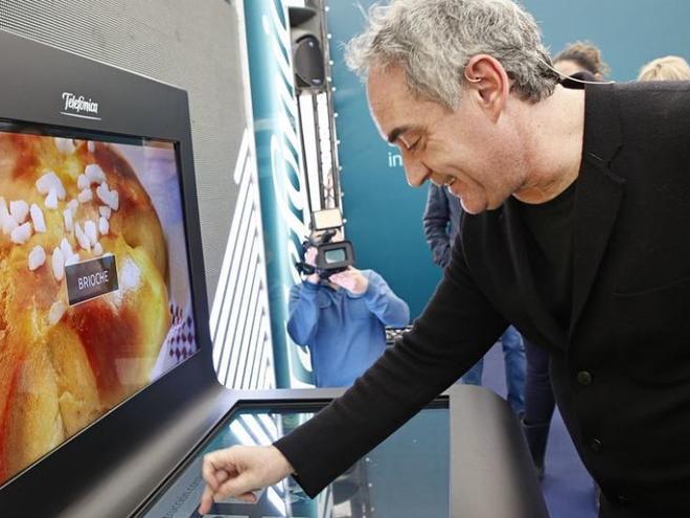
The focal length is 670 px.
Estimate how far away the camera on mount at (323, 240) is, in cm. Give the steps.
Edges: (325, 209), (325, 280)
Real size ≈ 26.9 cm
Size in the image = 280 - 209 = 71 px
Distance = focal length · real size / size in the image = 670 · 26.9 / 71 = 253.8 cm
